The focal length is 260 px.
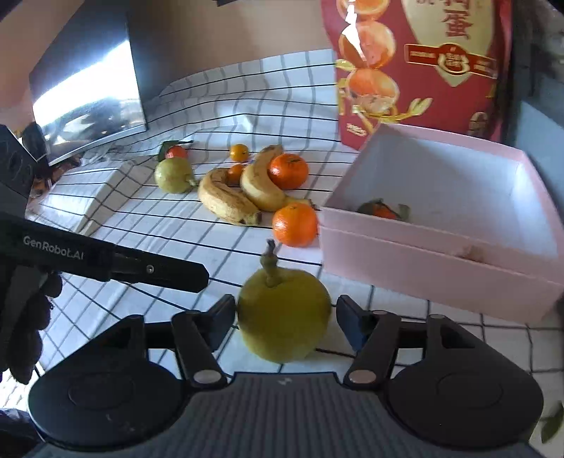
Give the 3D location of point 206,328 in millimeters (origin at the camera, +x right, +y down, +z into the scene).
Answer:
(-30, 35, 92)

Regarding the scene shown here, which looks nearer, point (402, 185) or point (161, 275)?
point (161, 275)

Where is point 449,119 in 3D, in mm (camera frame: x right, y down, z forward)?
(203, -144, 257)

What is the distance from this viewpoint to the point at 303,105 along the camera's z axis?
0.425 meters

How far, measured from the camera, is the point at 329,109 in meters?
0.420

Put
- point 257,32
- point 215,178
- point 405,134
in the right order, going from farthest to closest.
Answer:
point 257,32
point 215,178
point 405,134

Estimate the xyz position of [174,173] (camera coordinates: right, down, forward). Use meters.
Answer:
(-0.162, -0.089, 0.351)

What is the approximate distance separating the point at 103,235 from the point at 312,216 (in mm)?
330

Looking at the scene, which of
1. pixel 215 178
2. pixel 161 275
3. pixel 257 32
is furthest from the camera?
pixel 257 32

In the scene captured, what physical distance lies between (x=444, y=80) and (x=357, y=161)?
0.559 feet

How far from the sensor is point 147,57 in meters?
0.468

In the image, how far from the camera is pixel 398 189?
0.947 ft

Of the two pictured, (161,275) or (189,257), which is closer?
(161,275)

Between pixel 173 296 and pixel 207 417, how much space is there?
209mm

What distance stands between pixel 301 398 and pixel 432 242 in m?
0.137

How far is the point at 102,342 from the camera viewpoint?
0.061 metres

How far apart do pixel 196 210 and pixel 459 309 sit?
32.0 cm

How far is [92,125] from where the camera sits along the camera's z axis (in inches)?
19.91

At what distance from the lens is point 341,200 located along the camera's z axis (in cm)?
20.6

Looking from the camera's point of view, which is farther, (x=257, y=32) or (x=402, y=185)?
(x=257, y=32)

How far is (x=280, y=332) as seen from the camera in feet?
0.375

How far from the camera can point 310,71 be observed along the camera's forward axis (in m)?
0.400

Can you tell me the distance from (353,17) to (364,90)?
0.358ft
